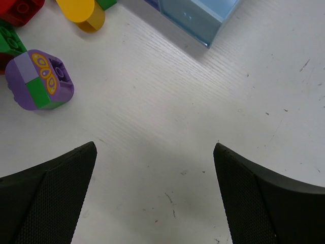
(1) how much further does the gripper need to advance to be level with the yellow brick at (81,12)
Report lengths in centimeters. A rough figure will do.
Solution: 15
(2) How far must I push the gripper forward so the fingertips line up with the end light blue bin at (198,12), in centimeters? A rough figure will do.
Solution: 11
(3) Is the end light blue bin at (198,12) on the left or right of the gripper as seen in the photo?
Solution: right
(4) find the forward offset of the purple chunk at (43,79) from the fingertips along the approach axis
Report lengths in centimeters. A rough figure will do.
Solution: 10
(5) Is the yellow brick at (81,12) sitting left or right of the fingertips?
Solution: left
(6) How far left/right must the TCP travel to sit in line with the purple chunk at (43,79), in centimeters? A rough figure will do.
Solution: left by 13
